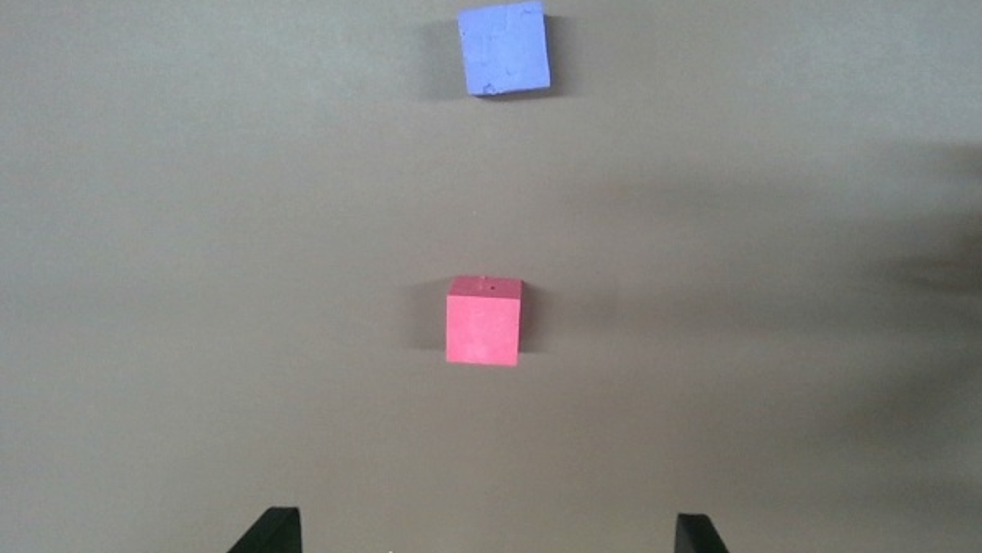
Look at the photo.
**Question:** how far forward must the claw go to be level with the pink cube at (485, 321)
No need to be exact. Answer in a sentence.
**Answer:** The forward distance from the fingertips along the gripper's pointing direction to the pink cube at (485, 321) is 0.36 m.

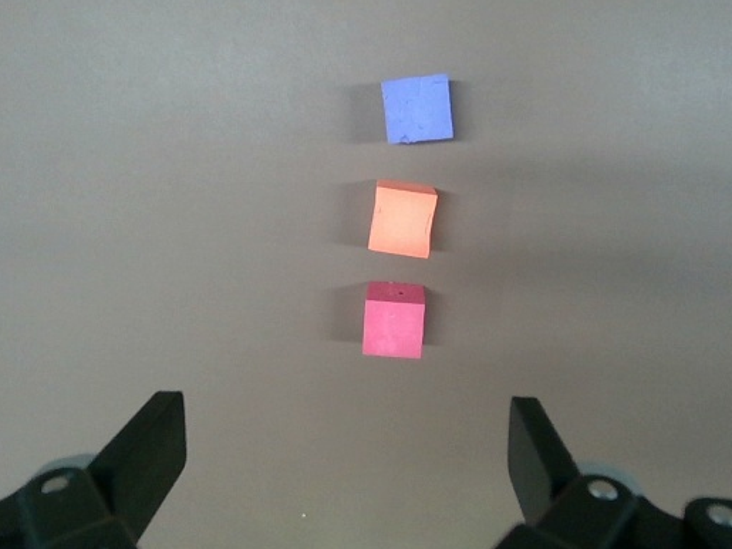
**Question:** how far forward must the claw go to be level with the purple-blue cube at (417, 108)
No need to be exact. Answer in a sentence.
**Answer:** The forward distance from the fingertips along the gripper's pointing direction to the purple-blue cube at (417, 108) is 0.36 m.

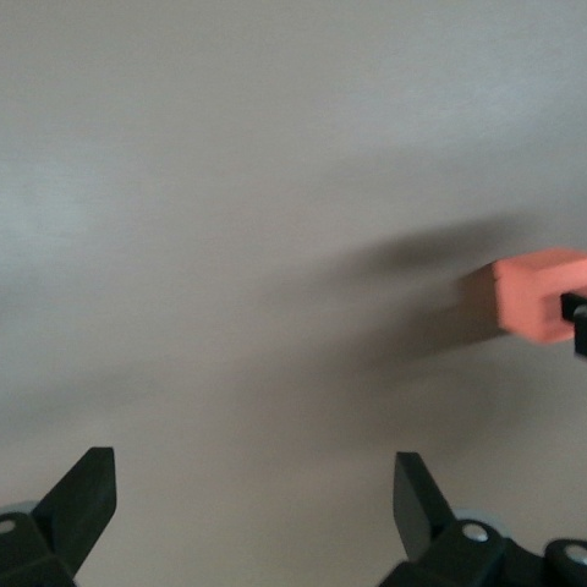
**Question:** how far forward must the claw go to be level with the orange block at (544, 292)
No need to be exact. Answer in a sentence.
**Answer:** The forward distance from the fingertips along the gripper's pointing direction to the orange block at (544, 292) is 0.21 m.

